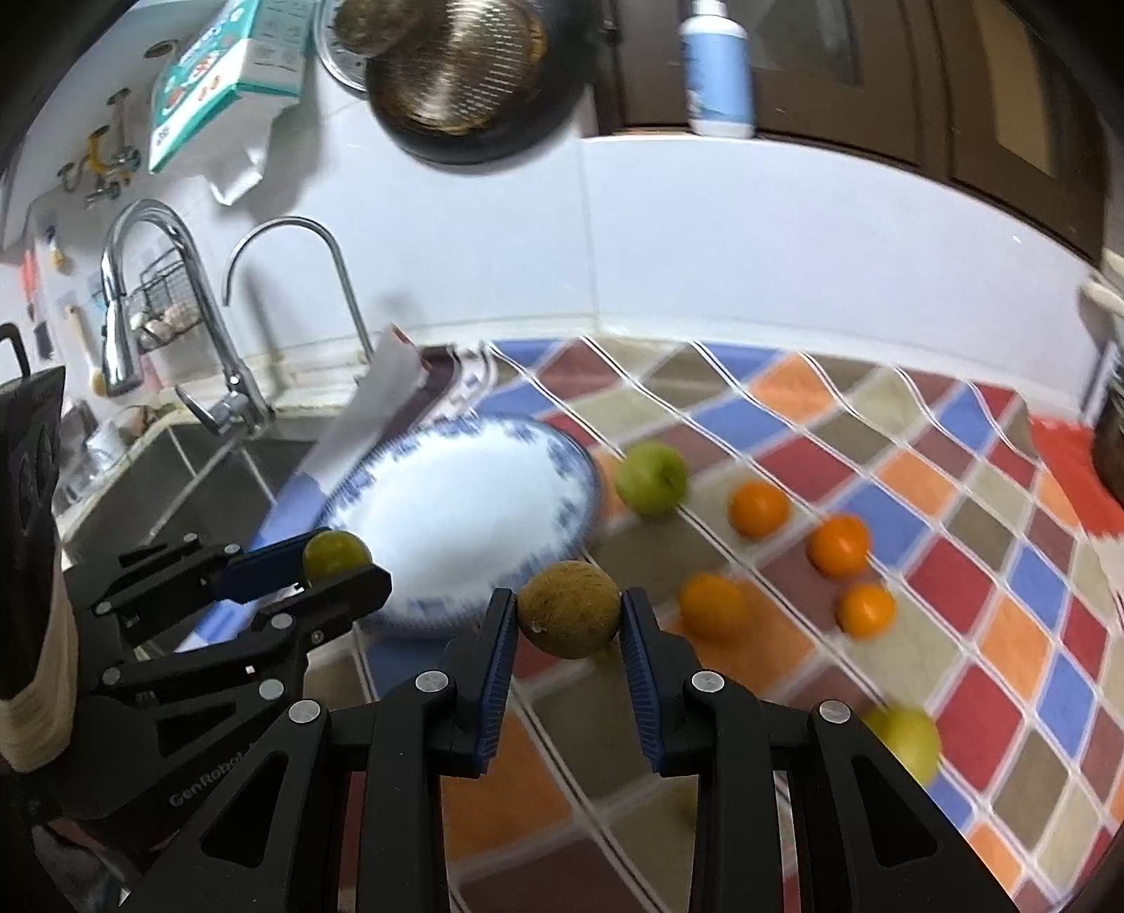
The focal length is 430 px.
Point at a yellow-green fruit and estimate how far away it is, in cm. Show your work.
Location: (571, 603)
Endpoints: (518, 610), (619, 610)
Size in the image = 619 - 518 = 101 px
Actual size ≈ 2.7 cm
Distance from the camera = focal length × actual size / size in the image = 430 × 2.7 / 101 = 11.5 cm
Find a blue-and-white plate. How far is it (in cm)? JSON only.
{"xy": [462, 508], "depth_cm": 31.3}
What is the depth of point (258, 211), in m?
0.386
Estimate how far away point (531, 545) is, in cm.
27.5
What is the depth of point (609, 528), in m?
0.287
